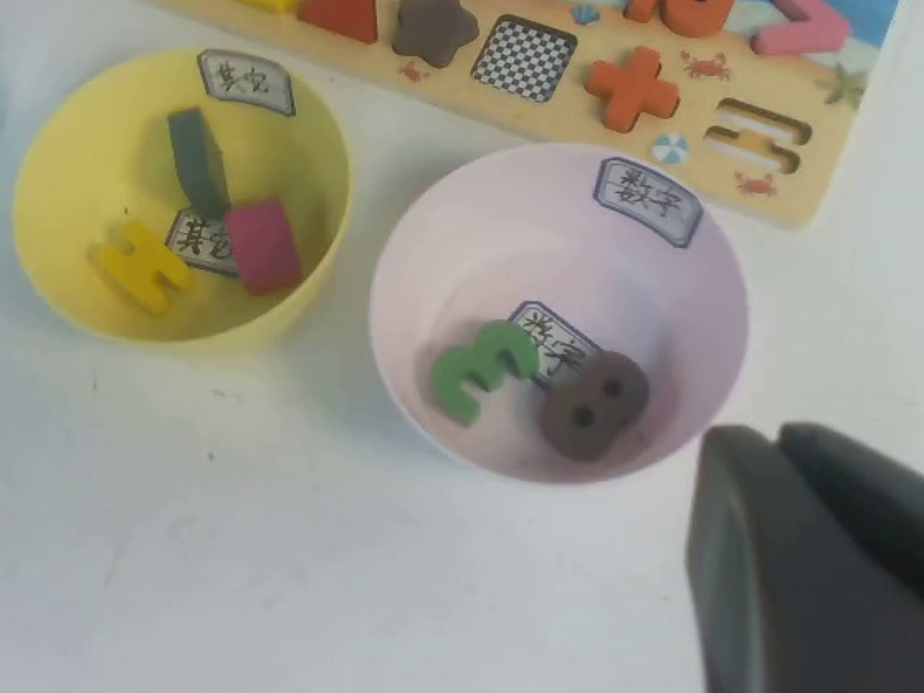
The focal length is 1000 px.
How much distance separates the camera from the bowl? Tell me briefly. Roughly 14 inches.
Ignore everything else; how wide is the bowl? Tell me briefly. 5 inches wide.
